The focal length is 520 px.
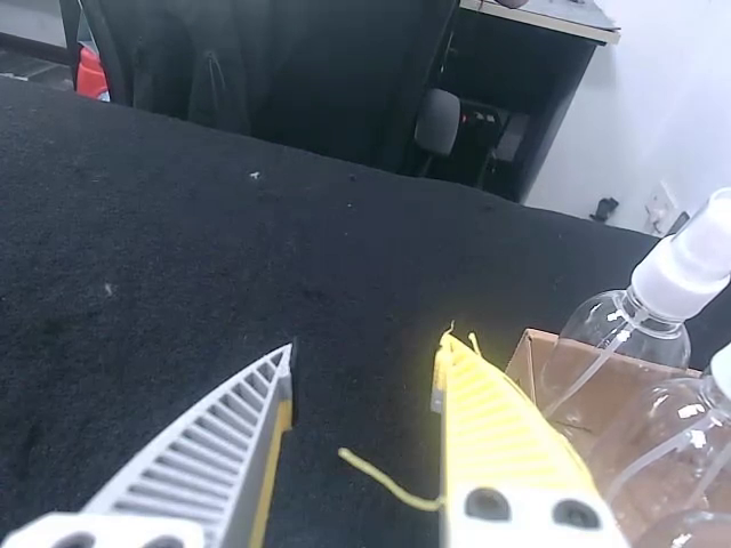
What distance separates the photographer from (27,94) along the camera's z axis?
1.787ft

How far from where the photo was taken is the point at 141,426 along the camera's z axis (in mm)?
276

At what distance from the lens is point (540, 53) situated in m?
1.549

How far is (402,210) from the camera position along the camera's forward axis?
49.8 cm

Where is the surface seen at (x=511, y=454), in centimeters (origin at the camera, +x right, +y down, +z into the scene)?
(2.7, 3.3, 9.0)

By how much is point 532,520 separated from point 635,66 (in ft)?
5.989

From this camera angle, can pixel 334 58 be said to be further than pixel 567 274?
Yes

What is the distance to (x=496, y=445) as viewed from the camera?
0.093m

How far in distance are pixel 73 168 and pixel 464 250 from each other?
0.350 meters

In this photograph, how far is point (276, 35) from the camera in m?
0.628

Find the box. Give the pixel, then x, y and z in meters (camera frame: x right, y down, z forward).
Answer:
(537, 355), at (0.077, 0.037, 0.217)

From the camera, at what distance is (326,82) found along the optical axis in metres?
0.667

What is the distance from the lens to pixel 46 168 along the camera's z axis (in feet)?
1.470

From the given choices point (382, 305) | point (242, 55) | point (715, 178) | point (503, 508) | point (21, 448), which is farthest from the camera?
point (715, 178)

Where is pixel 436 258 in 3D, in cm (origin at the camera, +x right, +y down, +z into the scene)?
(7.3, -0.7, 44.8)

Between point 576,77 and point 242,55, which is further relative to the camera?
point 576,77

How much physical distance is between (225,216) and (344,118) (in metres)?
0.321

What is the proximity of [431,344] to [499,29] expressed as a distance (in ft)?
4.646
